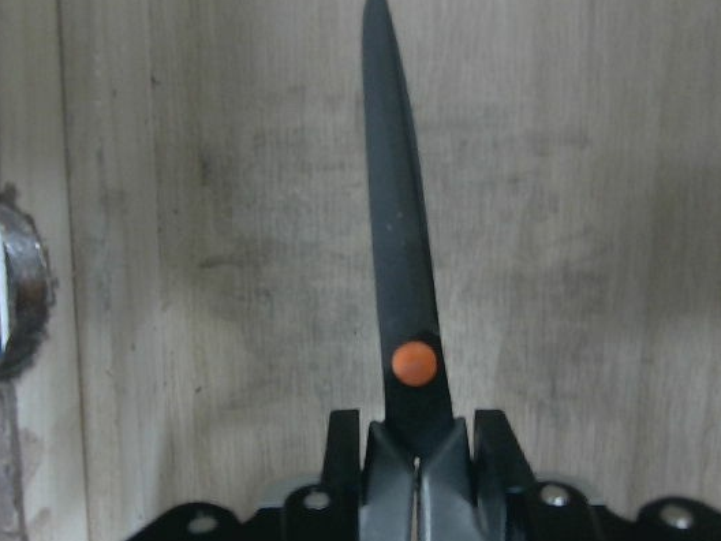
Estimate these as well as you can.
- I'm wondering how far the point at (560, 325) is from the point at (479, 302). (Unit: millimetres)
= 27
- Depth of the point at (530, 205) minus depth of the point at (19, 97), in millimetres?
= 50
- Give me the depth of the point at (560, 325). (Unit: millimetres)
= 200
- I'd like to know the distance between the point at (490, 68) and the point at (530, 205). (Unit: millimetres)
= 43
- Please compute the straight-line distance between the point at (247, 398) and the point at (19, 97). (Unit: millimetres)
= 110
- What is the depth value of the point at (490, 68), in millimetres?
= 194
